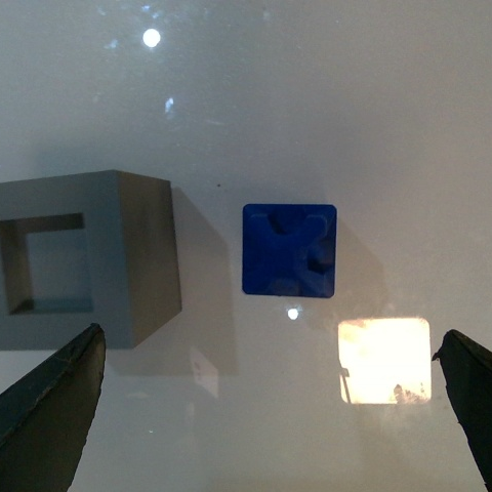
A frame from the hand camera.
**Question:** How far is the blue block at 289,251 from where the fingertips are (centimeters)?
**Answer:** about 9cm

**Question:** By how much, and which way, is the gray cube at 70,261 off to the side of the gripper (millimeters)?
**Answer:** left: 99mm

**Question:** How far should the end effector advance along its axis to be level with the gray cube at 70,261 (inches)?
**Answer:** about 4in

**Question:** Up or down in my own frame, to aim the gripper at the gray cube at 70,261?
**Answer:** down

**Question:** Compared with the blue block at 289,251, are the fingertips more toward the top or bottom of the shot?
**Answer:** bottom

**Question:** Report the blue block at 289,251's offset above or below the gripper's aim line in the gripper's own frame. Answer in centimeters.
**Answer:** down: 2cm

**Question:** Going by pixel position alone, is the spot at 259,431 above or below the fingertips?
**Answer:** below

